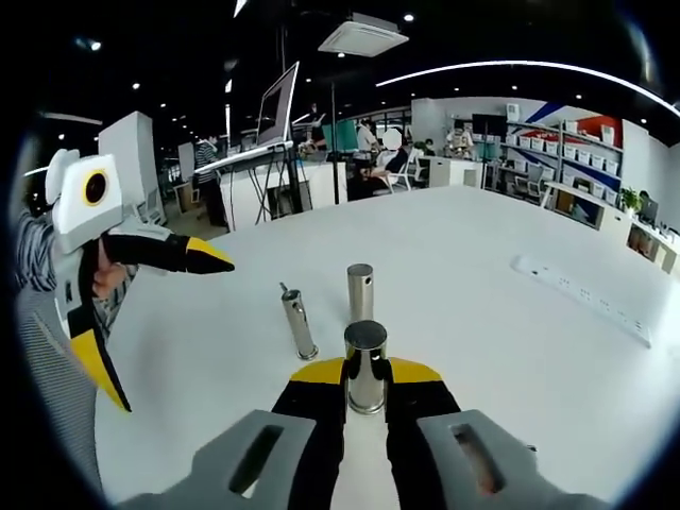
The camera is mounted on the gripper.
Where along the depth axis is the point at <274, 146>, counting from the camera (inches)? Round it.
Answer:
Around 19 inches
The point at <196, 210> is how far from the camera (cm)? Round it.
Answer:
Around 383 centimeters
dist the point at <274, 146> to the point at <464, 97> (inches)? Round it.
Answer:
Around 224 inches
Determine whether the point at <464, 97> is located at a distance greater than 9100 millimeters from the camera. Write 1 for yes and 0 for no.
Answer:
0
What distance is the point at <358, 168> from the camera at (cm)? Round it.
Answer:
Around 256 centimeters
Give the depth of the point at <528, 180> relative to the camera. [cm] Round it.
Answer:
Around 331 centimeters
